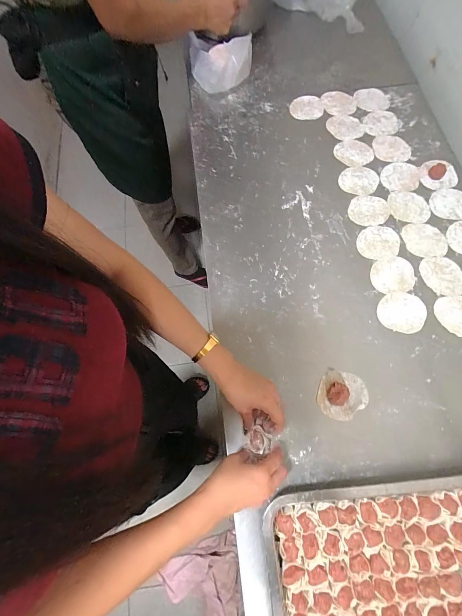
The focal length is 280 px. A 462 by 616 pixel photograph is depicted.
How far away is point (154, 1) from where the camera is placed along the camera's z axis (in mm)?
708

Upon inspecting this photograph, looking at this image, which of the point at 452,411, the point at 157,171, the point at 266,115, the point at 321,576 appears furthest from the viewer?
the point at 157,171

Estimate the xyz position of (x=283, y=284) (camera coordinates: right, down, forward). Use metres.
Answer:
(0.103, -0.046, 0.557)

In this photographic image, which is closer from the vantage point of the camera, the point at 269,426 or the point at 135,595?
the point at 269,426

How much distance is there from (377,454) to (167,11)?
107.9cm

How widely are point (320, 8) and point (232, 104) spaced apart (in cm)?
42.3

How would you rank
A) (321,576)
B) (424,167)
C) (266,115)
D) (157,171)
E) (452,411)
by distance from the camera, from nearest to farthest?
(321,576) → (452,411) → (424,167) → (266,115) → (157,171)

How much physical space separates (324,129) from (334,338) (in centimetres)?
52.6

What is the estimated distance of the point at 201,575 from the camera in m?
1.016

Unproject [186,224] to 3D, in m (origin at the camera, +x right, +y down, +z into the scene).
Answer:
(-0.237, -0.448, 1.522)

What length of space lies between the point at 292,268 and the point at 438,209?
33.7 centimetres

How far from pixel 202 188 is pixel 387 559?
2.369ft

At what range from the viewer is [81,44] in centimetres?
62.5

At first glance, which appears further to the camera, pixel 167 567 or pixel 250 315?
pixel 167 567

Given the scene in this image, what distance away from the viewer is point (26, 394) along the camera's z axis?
0.535 feet

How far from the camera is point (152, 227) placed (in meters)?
1.154

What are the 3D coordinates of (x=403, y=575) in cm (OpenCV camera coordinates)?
(23.3, 36.1, 38.2)

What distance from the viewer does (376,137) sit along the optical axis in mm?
662

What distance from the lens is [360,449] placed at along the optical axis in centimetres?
45.9

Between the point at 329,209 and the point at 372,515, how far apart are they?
0.550 metres

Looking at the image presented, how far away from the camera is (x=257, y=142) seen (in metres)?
0.686

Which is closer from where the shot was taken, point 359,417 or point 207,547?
point 359,417

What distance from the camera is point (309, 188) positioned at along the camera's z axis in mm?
629
